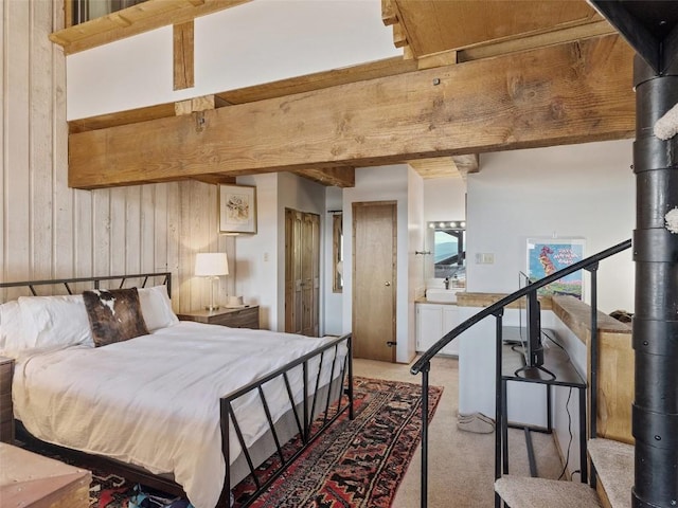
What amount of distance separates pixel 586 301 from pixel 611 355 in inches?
87.8

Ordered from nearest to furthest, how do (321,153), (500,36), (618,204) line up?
1. (500,36)
2. (321,153)
3. (618,204)

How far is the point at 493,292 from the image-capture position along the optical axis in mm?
3557

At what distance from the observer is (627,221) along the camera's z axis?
3.28 m

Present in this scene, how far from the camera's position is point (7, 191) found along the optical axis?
2.80m

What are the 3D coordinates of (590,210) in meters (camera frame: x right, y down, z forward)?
(2.15, -0.37, 3.35)

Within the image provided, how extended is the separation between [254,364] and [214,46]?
1.96m

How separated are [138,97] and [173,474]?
2.34 metres

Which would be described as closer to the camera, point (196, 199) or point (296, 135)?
point (296, 135)

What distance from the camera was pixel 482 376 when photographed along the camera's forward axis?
125 inches

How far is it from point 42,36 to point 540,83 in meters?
3.55

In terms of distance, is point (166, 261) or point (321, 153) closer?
point (321, 153)

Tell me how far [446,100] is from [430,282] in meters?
4.10

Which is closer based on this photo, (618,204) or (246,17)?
(246,17)

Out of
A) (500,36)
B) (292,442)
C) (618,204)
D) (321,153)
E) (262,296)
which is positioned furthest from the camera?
(262,296)

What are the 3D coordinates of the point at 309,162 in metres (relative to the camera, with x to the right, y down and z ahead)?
(-0.16, -0.51, 2.17)

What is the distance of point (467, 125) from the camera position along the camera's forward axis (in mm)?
1843

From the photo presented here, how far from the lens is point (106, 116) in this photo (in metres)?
2.90

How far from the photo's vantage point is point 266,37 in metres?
2.24

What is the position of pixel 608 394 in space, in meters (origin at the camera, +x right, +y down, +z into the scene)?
(1.02, 0.53, 1.48)

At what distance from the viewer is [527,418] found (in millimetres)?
3064

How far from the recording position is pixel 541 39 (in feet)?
5.82

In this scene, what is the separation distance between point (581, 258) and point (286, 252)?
3.23m
